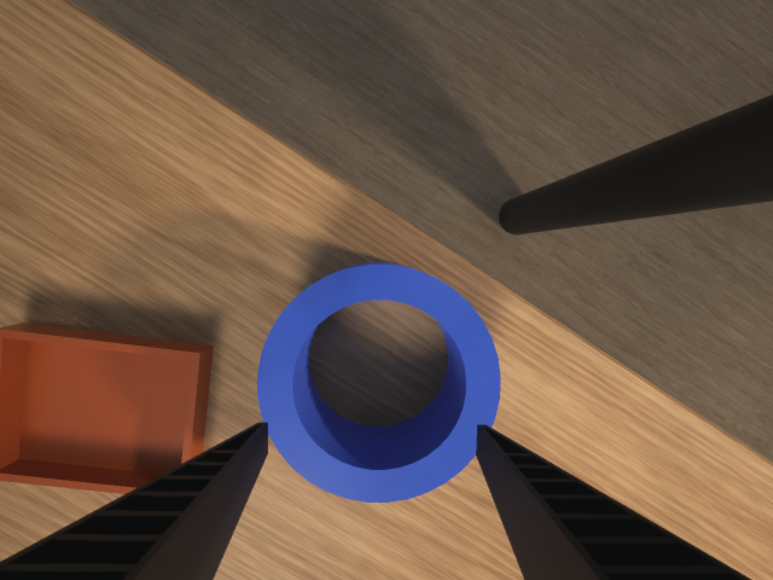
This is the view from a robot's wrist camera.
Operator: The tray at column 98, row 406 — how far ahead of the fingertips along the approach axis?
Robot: Roughly 8.5 centimeters.
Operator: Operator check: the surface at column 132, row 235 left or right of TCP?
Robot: Left.
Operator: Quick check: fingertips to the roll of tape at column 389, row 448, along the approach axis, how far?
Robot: Roughly 6.0 centimeters.
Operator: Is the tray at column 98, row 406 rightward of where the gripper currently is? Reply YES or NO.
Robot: NO.
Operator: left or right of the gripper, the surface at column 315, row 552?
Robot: Left.
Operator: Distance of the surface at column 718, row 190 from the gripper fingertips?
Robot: Roughly 42.7 centimeters.
